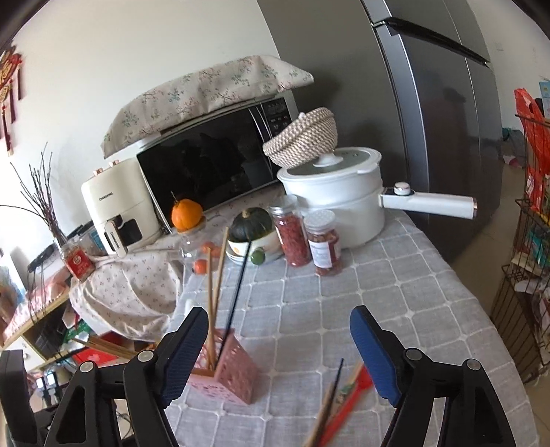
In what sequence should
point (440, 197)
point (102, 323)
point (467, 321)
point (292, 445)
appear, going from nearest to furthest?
point (292, 445) → point (467, 321) → point (440, 197) → point (102, 323)

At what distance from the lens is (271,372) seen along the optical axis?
0.914ft

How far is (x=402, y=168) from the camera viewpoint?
1.747 feet

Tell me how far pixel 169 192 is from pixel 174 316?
32.3cm

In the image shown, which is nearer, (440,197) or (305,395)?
(305,395)

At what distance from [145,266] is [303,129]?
1.880 feet

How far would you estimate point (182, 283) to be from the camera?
63.6 cm

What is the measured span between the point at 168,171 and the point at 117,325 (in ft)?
1.776

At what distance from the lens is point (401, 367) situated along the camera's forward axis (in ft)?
0.197

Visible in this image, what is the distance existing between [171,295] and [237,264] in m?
0.294

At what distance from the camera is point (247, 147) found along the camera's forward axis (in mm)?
614

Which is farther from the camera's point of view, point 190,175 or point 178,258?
point 178,258

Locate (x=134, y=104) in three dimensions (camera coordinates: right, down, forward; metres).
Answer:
(-0.360, -0.318, 0.447)

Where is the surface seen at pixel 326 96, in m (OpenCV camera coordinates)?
(0.169, -0.441, 0.680)

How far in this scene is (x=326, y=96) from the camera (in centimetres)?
68.0

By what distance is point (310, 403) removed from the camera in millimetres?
219

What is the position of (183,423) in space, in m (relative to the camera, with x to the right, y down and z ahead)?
(-0.141, 0.290, 0.218)

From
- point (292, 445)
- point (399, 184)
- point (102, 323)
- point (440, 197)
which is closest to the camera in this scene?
point (292, 445)

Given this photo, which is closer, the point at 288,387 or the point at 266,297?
the point at 288,387

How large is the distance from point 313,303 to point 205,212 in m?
0.406

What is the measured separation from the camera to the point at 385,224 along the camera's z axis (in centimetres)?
50.7

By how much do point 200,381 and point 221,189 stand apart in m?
0.509

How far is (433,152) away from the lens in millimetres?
440
